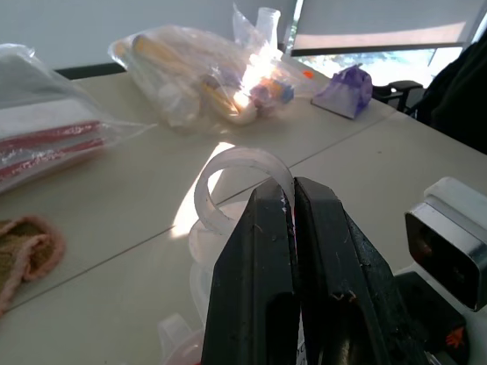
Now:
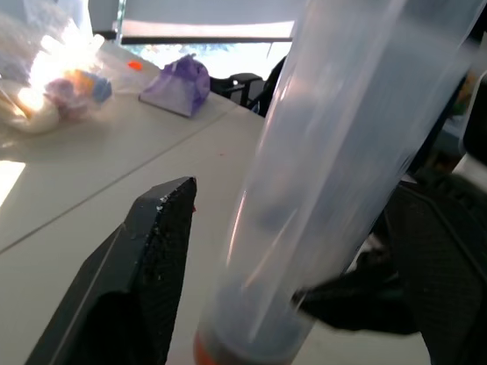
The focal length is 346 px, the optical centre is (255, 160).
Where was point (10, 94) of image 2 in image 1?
[229, 96]
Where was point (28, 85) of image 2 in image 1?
[240, 90]
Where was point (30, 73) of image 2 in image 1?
[241, 81]
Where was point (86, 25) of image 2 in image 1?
[274, 43]
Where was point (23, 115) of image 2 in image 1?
[236, 111]
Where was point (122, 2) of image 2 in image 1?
[296, 20]
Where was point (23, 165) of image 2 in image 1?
[233, 146]
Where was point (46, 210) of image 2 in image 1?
[250, 178]
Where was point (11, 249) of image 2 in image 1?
[232, 199]
